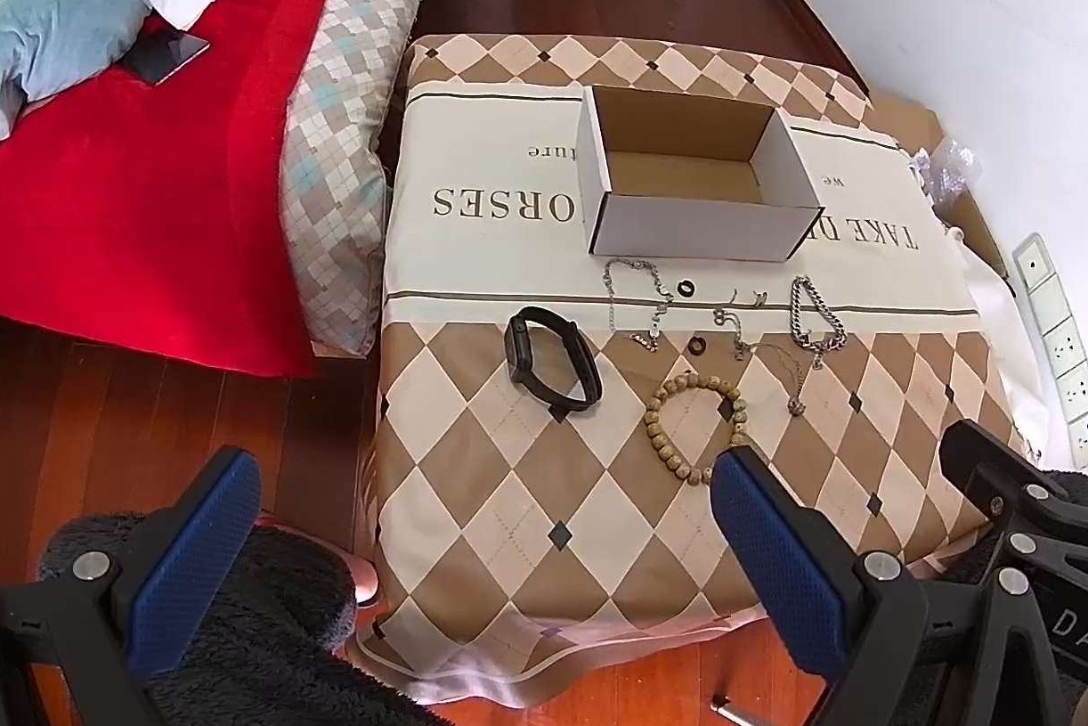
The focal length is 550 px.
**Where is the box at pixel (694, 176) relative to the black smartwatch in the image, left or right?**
right

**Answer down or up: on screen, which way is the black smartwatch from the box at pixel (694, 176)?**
down

